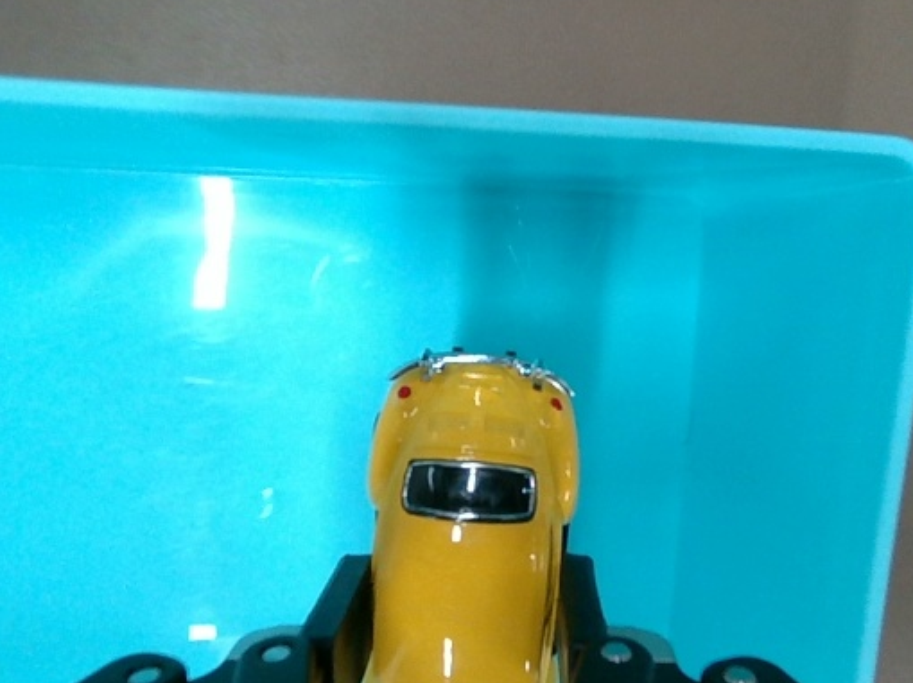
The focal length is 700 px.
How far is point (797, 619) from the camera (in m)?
0.20
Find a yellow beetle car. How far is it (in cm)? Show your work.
Pixel: (472, 477)
Opposite edges: (373, 550), (560, 558)
Apparent size = √((560 - 373)² + (558 - 550)²) = 187 px
Physical size ≈ 3.9 cm
Distance = focal length · physical size / apparent size = 700 · 3.9 / 187 = 14.6 cm
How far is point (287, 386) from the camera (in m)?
0.23
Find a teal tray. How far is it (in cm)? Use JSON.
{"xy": [185, 284], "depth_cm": 21.4}
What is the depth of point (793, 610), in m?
0.20
